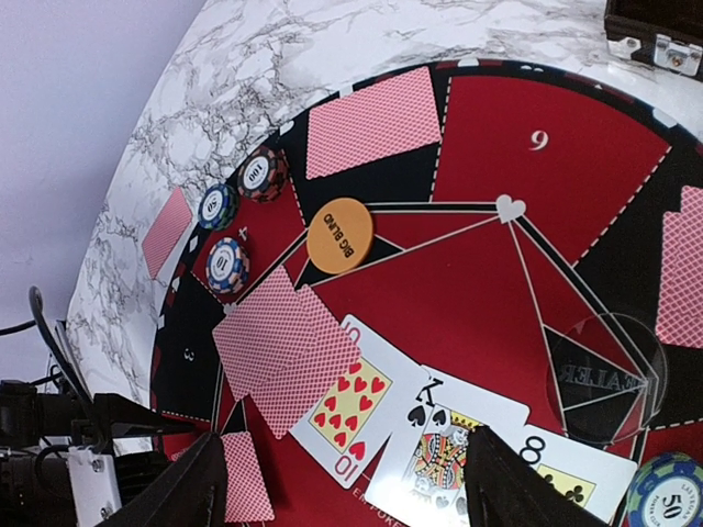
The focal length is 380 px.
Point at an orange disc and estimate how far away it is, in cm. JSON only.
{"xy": [341, 233], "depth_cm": 23.5}
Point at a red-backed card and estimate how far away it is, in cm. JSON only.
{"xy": [265, 334], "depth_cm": 25.7}
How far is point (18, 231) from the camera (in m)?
0.465
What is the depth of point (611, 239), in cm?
15.2
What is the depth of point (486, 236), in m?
0.189
